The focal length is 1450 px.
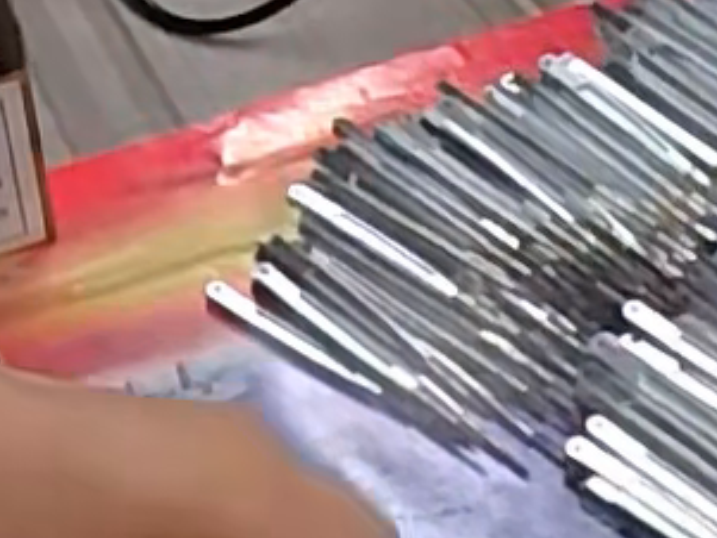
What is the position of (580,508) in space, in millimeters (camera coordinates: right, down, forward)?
(61, 66, 407)

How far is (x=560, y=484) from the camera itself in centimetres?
41.2

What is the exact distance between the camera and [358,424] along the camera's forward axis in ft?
1.401

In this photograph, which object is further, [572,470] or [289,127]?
[289,127]

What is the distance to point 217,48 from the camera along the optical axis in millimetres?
543

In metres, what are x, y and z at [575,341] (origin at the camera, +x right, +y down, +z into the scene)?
(0.064, 0.021, 0.436)

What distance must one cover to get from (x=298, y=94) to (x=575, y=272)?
0.134 metres

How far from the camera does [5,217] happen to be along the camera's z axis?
463 mm

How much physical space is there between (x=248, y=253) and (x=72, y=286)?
0.058m

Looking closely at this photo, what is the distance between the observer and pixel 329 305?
0.448 m

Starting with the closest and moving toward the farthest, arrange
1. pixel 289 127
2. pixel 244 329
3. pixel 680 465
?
pixel 680 465
pixel 244 329
pixel 289 127

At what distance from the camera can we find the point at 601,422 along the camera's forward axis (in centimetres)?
41.7

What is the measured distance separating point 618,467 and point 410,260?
9.1 cm

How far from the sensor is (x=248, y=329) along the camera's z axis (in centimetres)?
45.2

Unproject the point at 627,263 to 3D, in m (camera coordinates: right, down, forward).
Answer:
(0.081, -0.002, 0.444)

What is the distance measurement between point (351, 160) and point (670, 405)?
133 millimetres

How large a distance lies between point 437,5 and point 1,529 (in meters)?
0.340

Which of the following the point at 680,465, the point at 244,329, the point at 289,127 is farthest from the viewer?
the point at 289,127

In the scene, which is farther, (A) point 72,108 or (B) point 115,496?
(A) point 72,108

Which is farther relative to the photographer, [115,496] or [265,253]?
[265,253]

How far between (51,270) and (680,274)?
0.652 ft

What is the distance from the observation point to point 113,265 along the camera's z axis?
46.6 cm

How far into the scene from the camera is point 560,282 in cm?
44.3
